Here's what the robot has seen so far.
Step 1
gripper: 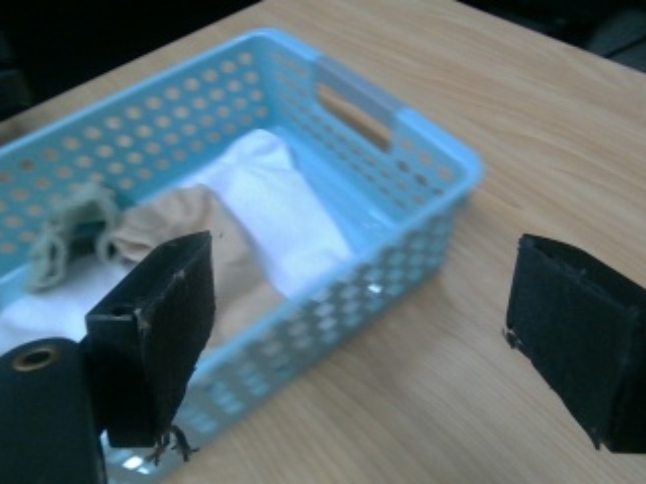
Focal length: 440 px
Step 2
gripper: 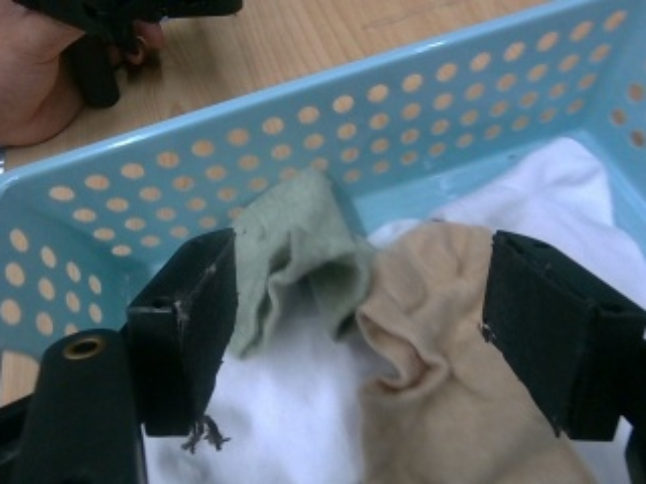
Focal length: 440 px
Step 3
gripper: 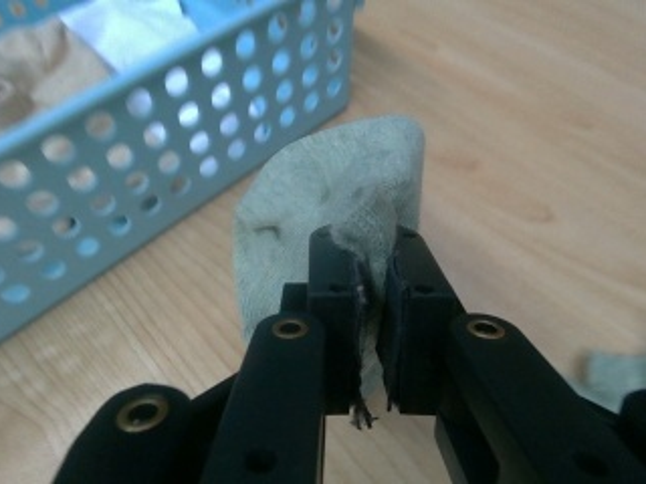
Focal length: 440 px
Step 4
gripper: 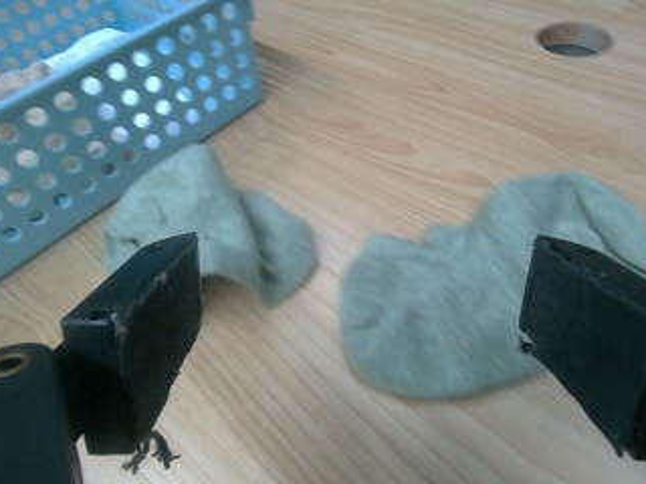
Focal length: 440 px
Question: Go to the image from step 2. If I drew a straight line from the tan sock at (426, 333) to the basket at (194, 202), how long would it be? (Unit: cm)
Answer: 11.8 centimetres

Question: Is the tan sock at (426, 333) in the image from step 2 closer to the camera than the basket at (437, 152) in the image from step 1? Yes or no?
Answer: yes

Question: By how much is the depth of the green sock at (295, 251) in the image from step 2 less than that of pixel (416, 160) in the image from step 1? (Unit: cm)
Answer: 9.8 centimetres

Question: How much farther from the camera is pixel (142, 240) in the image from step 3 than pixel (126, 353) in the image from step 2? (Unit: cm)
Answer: 12.7 centimetres

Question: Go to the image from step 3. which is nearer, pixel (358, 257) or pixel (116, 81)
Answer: pixel (358, 257)

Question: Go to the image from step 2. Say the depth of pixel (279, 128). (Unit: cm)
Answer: 18.1 centimetres

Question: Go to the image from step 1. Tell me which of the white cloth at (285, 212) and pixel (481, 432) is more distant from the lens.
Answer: the white cloth at (285, 212)

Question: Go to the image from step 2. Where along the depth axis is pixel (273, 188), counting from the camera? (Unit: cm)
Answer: 20.9 centimetres

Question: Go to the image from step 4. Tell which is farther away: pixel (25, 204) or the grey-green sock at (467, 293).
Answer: pixel (25, 204)

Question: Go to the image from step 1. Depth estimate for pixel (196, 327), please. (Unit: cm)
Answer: 8.7 centimetres

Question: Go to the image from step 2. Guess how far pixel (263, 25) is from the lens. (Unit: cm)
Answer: 32.5 centimetres

